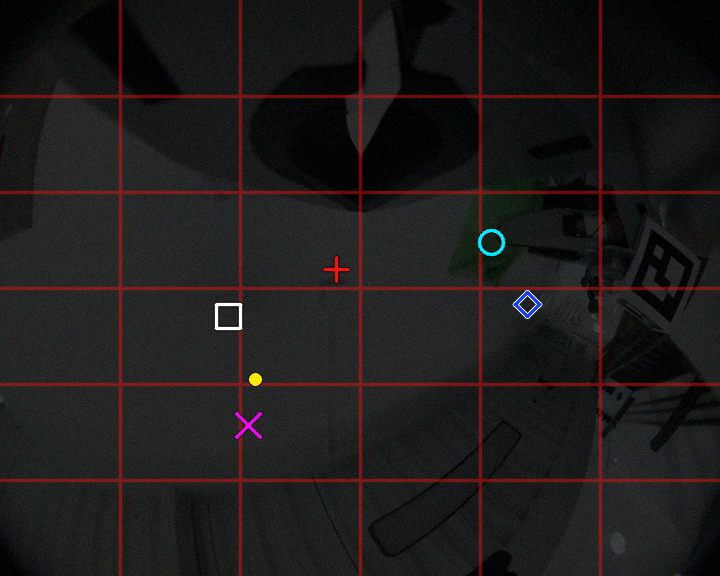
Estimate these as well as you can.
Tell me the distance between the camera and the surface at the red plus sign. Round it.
61cm from the camera.
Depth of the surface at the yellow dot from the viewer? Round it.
I'd estimate 57cm.
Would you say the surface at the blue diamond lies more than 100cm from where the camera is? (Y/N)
Y
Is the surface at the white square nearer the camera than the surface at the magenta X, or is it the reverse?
The surface at the white square is closer to the camera.
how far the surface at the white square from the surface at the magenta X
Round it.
It comes to 50cm.
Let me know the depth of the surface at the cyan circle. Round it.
Looks like 18cm.
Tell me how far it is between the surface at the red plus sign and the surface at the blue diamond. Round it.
257cm
